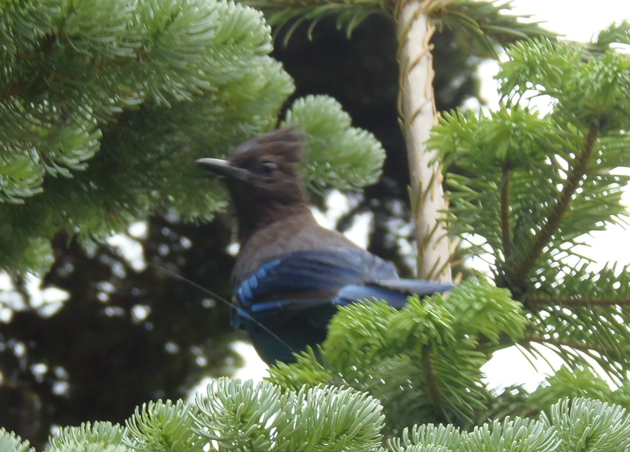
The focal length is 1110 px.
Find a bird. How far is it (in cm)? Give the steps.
Location: (294, 253)
Endpoints: (241, 145), (325, 337)
Size in the image = √((325 - 241)² + (337 - 145)²) = 210 px
Actual size ≈ 14.0 cm
Depth = focal length × actual size / size in the image = 1110 × 14.0 / 210 = 74.0 cm
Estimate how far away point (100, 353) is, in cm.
98.9
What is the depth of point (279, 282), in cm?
72.0
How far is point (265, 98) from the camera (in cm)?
82.0
